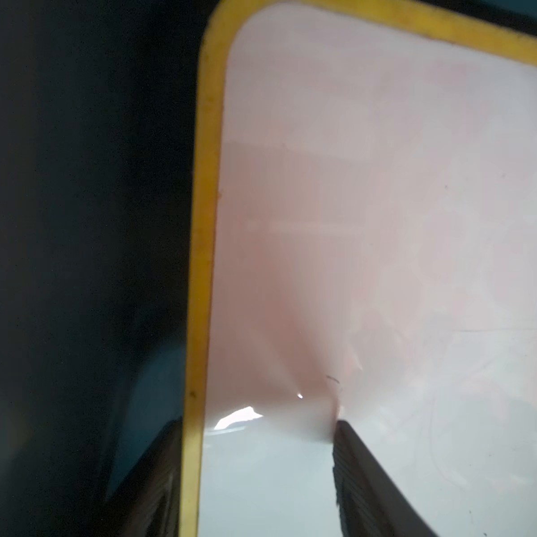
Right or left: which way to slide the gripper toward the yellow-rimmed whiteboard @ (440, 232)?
right
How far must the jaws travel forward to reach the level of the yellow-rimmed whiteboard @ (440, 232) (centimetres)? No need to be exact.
2
